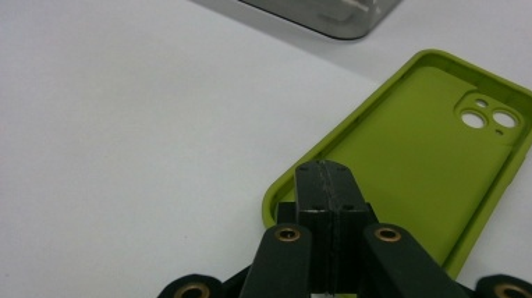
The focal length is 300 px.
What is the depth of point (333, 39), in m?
0.21
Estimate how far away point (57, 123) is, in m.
0.16
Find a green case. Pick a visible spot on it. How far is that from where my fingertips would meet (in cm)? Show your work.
Where the fingertips would meet: at (318, 184), depth ≈ 11.2 cm
Green case: at (433, 142), depth ≈ 15.6 cm
Forward = object depth - fingertip depth = 15.6 - 11.2 = 4.4 cm
Right of the fingertips ≈ 6.3 cm
Down from the fingertips ≈ -1.9 cm
Straight-line distance = √(forward² + right² + down²) = √(4.4² + 6.3² + (-1.9)²) = 7.9 cm
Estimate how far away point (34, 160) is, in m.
0.15
